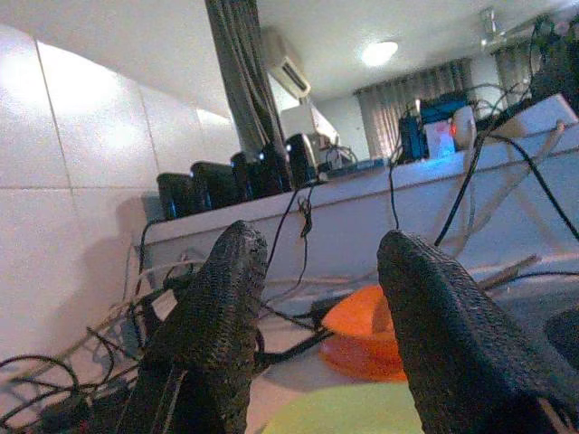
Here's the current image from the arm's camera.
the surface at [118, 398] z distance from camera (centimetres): 43
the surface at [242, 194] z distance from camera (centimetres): 76
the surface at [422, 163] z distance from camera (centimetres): 59
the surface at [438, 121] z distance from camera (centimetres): 65
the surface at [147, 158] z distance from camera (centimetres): 85
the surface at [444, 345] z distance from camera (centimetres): 6
